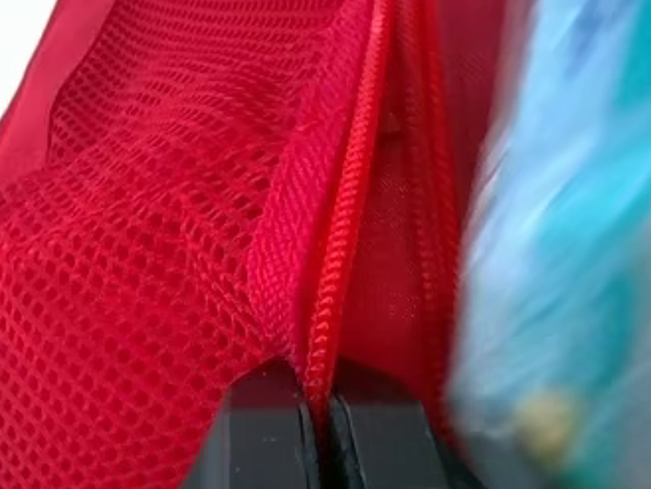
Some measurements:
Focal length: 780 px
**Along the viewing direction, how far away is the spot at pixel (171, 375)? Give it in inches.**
4 inches

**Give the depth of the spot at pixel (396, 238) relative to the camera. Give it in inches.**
4 inches

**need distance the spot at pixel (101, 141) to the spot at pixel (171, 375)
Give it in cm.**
7 centimetres

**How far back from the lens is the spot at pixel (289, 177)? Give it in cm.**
11 centimetres

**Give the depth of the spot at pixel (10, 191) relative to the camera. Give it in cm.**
16 centimetres

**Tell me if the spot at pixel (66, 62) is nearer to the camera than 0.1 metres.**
no

